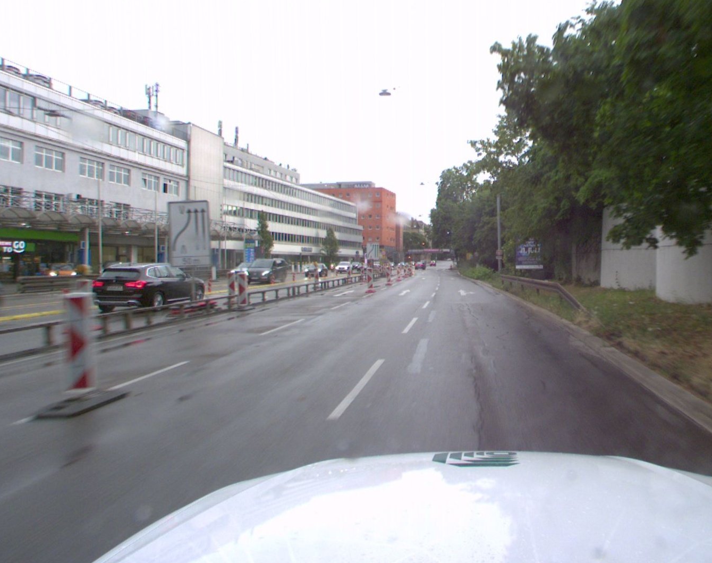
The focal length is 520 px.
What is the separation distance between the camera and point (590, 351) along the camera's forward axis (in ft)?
26.1

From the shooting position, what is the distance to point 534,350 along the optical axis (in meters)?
8.24

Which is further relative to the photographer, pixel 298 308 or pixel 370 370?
pixel 298 308

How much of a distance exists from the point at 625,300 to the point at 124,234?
55398 millimetres

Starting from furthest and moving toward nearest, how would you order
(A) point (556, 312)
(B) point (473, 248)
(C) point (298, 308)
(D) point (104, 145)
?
(B) point (473, 248)
(D) point (104, 145)
(C) point (298, 308)
(A) point (556, 312)

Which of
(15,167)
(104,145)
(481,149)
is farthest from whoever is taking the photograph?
(104,145)

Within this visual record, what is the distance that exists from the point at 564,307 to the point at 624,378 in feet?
22.7

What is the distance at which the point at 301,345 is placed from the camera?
9.94 metres

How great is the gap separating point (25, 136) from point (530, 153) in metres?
46.3

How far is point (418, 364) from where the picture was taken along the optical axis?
753 cm

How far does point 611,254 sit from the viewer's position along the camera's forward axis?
16152 mm

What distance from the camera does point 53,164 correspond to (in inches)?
2099

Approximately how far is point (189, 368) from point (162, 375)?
1.67 ft

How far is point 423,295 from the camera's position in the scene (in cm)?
2322

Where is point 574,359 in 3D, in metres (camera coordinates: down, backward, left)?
(1.19, -7.42, -3.35)

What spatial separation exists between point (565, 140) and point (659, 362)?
190 inches

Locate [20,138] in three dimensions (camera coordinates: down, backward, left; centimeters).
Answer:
(-1194, -4969, 2694)

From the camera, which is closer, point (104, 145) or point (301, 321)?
point (301, 321)

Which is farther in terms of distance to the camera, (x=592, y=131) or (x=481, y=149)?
(x=481, y=149)

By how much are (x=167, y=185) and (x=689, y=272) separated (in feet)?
242

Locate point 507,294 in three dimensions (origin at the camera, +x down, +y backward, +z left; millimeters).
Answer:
(625, -22731, -7009)

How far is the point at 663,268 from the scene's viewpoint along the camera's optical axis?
11.9m

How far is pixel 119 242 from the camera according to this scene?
6021 centimetres
